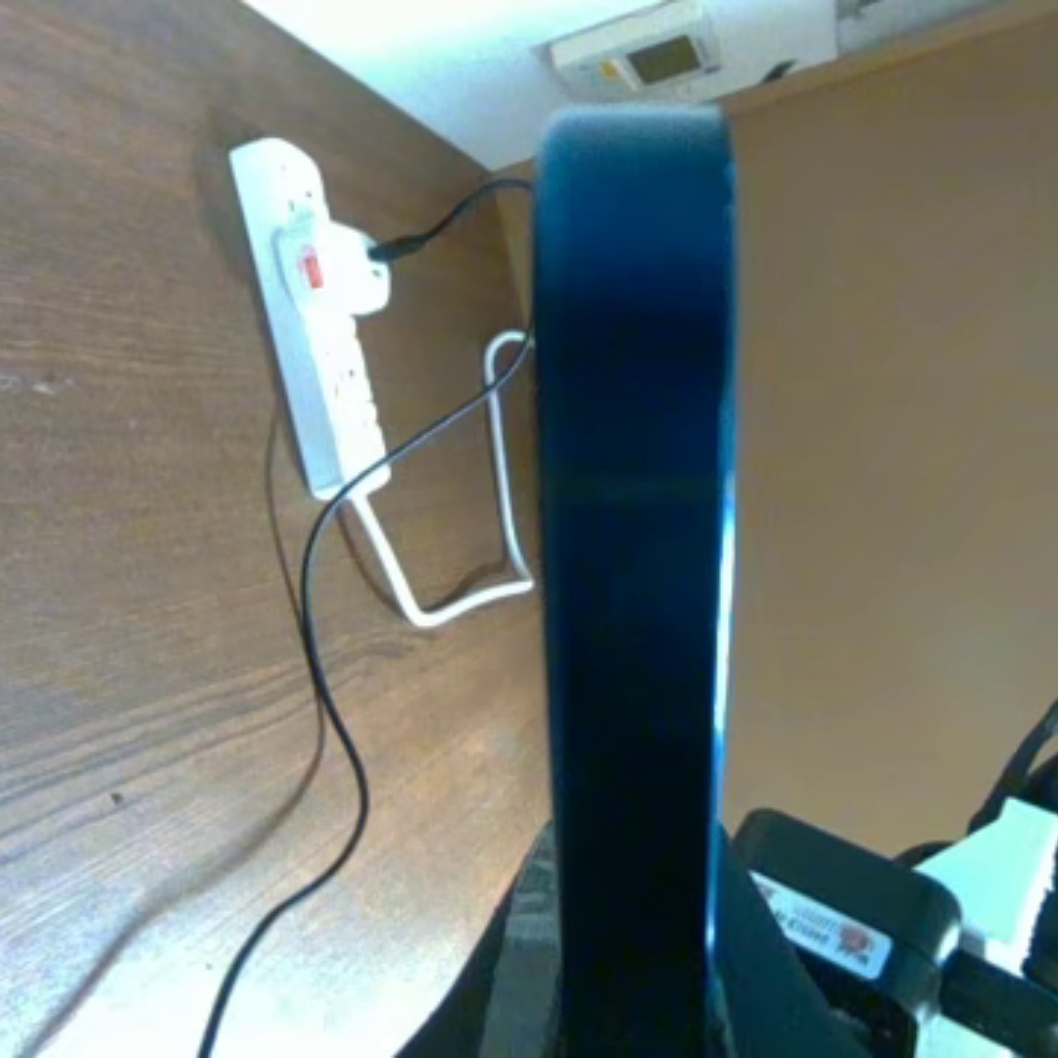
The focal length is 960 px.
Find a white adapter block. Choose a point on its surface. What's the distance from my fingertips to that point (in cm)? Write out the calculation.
Where the fingertips would meet: pixel (632, 868), depth ≈ 9.5 cm
White adapter block: pixel (324, 283), depth ≈ 52.1 cm
Ahead = object depth - fingertip depth = 52.1 - 9.5 = 42.6 cm
Right of the fingertips ≈ -17.3 cm
Down from the fingertips ≈ -16.9 cm
Distance = √(ahead² + right² + down²) = √(42.6² + (-17.3)² + (-16.9)²) = 49.0 cm
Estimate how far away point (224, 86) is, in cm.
54.8
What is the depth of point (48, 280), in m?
0.40
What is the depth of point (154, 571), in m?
0.42
